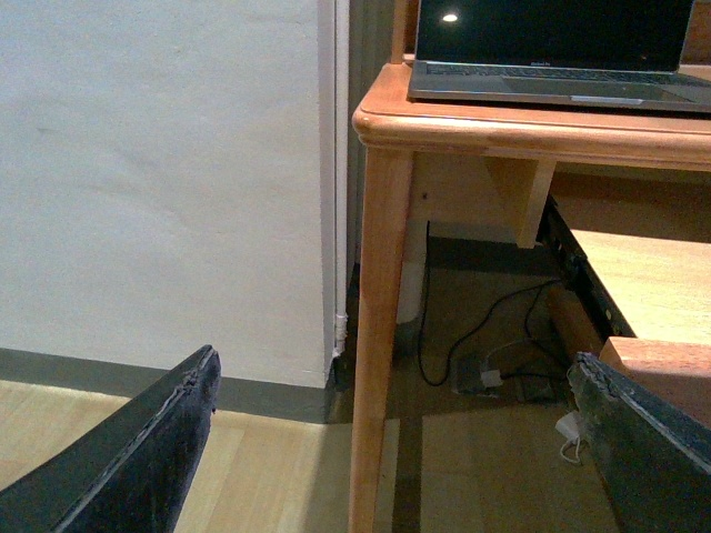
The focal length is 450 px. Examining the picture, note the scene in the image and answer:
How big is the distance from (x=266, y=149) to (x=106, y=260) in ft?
1.29

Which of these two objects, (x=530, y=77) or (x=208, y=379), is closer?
(x=208, y=379)

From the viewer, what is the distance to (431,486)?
0.88m

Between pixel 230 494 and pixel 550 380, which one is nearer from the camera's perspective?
pixel 230 494

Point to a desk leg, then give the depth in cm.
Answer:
[378, 334], 45.0 cm

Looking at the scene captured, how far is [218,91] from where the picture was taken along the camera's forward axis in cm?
64.5

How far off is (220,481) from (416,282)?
1.935 ft

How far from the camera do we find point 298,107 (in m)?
0.65

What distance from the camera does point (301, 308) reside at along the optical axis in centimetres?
83.9

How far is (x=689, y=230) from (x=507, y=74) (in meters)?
0.23

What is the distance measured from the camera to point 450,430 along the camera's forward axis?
100.0 centimetres

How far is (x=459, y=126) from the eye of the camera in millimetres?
322

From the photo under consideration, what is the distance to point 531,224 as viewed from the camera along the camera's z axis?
0.37 m

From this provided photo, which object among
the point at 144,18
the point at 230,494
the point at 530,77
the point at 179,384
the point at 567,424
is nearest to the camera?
the point at 179,384

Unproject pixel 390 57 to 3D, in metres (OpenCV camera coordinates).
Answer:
(0.048, -0.292, 0.598)

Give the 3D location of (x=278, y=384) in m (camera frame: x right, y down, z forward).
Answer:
(-0.166, 0.242, 0.958)

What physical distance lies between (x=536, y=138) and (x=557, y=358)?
1.04 meters

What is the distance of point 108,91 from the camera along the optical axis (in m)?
0.66
